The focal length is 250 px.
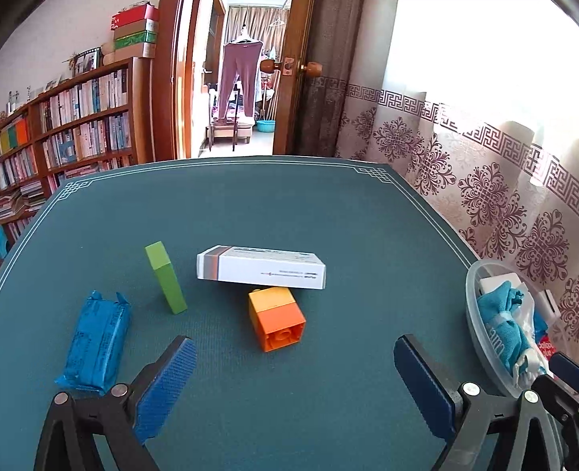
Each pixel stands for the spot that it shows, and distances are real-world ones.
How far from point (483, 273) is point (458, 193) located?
236mm

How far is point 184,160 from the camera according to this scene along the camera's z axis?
0.448 meters

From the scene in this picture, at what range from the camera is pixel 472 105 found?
32.0 centimetres

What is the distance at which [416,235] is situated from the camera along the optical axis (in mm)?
333

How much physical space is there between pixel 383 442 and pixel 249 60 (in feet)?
9.212

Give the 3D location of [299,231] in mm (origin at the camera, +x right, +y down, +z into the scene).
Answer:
(12, -5, 304)

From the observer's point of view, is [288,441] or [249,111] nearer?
[288,441]

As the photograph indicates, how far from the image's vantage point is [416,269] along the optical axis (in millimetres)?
273

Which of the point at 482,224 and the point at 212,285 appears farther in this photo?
the point at 482,224

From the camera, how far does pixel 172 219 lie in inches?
11.70

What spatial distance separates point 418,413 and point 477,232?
0.439m

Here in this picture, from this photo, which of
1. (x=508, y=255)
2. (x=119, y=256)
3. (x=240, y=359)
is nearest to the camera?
(x=240, y=359)

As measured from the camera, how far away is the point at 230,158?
465 millimetres

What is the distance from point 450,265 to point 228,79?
270.0 centimetres

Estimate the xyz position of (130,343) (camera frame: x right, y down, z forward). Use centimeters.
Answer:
(-13.6, 8.6, 16.1)

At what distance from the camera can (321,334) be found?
19.4 centimetres

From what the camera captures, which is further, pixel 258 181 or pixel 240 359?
pixel 258 181

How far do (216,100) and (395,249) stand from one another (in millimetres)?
2789

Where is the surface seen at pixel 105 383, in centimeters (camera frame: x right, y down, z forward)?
(-13.6, 10.0, 11.5)

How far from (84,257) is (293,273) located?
263 mm

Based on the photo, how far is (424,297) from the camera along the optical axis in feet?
0.782

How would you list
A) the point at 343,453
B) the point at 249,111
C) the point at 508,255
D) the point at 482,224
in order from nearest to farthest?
the point at 343,453, the point at 508,255, the point at 482,224, the point at 249,111

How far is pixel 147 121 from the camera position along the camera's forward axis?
111.4 centimetres
